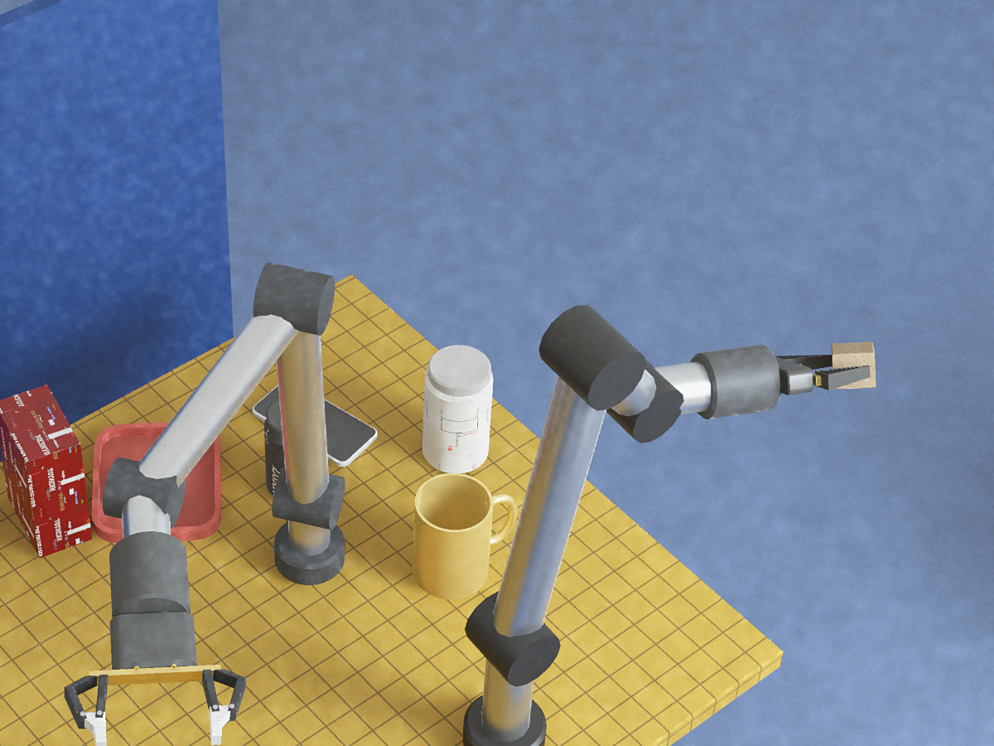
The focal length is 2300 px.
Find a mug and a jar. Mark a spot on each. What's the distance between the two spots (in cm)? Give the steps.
Mug: pixel (455, 535), depth ≈ 245.7 cm
Jar: pixel (457, 409), depth ≈ 258.0 cm
Offset across the image ≈ 13.2 cm
Depth offset = 258.0 − 245.7 = 12.3 cm
Distance = √(offset across the image² + depth offset²) = √(13.2² + 12.3²) = 18.0 cm
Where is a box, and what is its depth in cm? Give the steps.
Position in the image: (44, 471)
Edge pixels: (31, 389), (57, 551)
Size in the image = √((57 − 31)² + (551 − 389)²) = 164 px
True size ≈ 18.6 cm
Depth = focal length × true size ÷ size in the image = 2300 × 18.6 ÷ 164 = 260.9 cm
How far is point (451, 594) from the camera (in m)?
2.529
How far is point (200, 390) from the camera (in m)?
2.225
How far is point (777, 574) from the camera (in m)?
3.393
